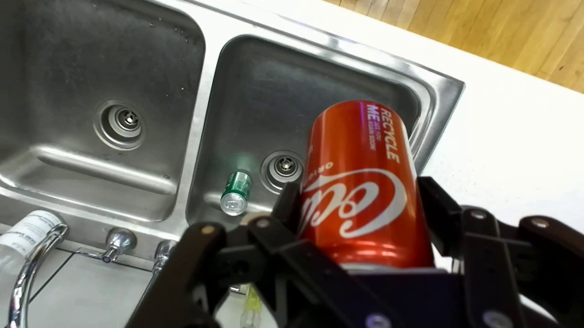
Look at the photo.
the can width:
5.1 cm
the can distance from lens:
13.7 cm
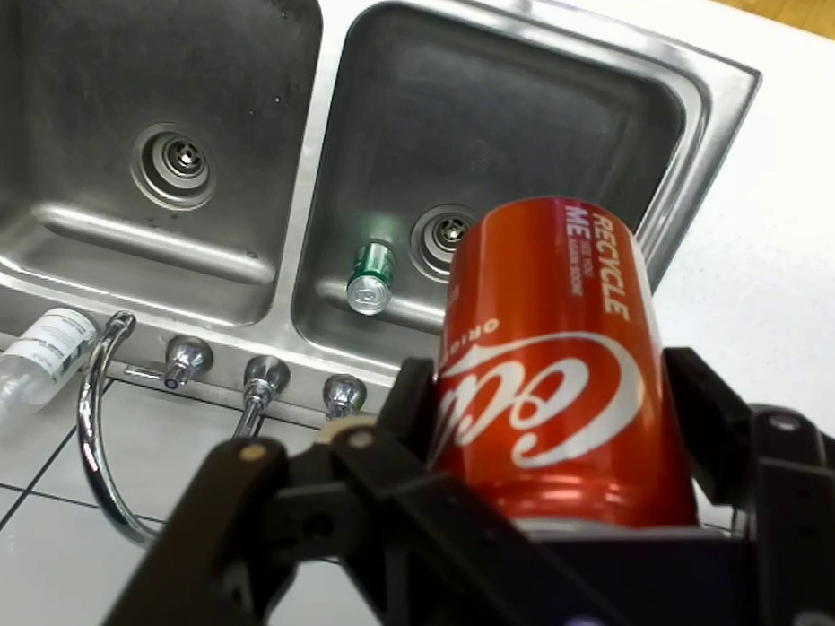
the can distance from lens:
13.7 cm
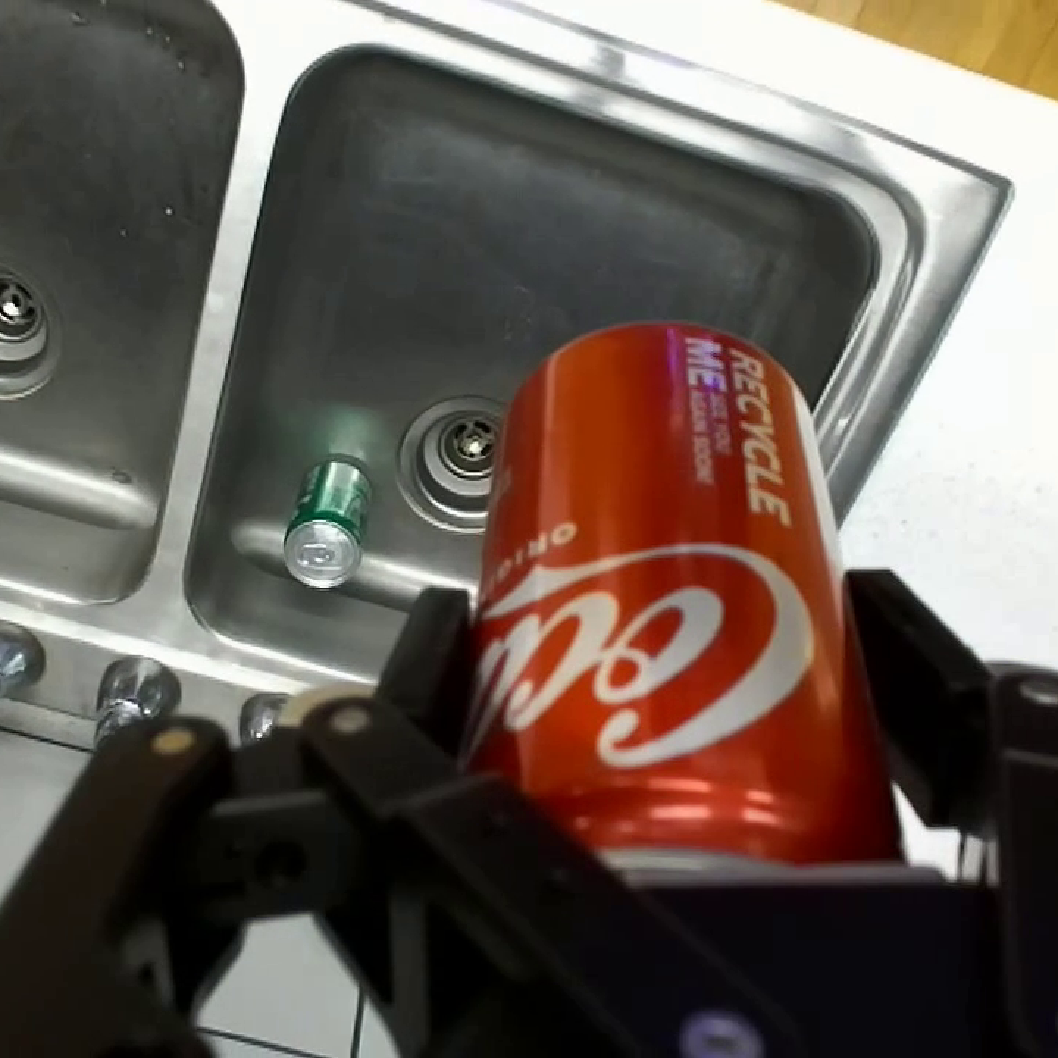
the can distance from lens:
13.8 cm
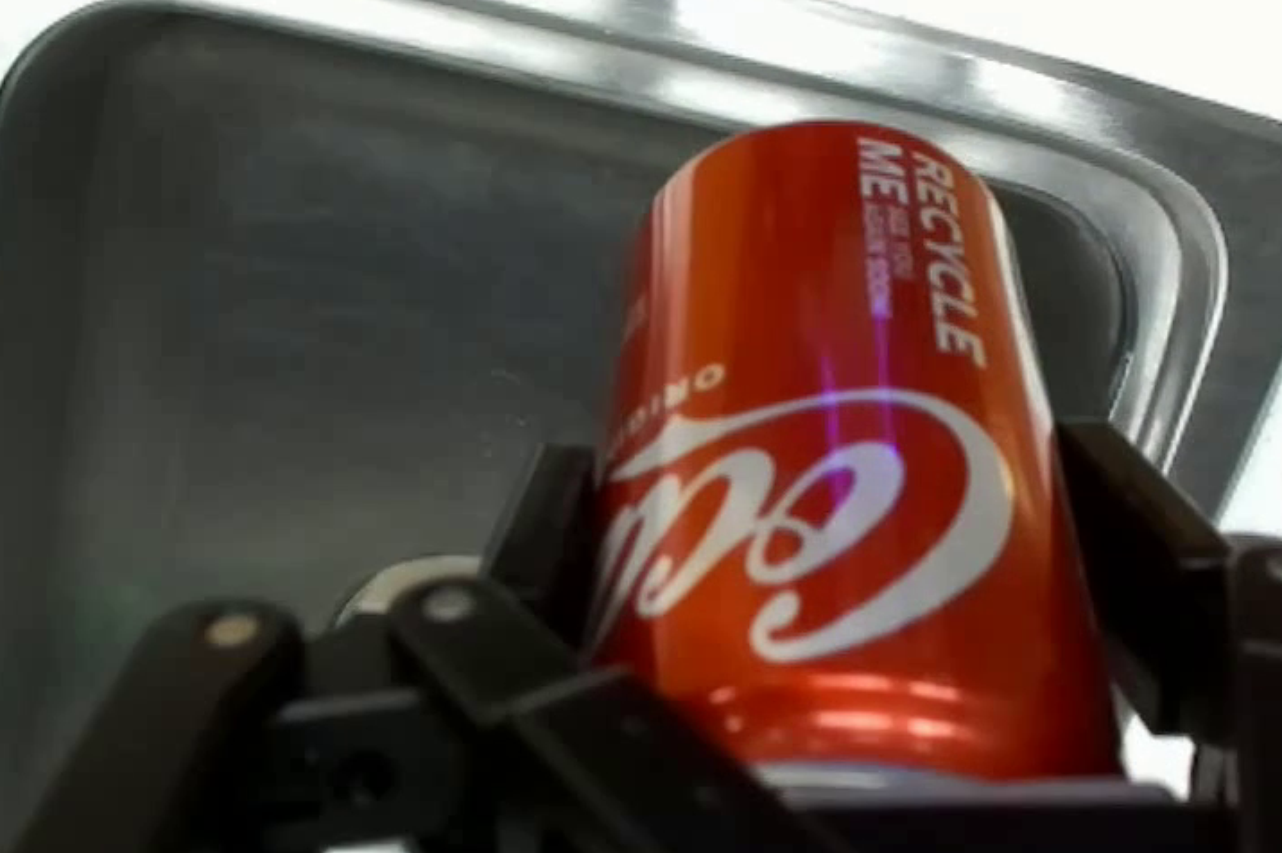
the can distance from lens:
14.1 cm
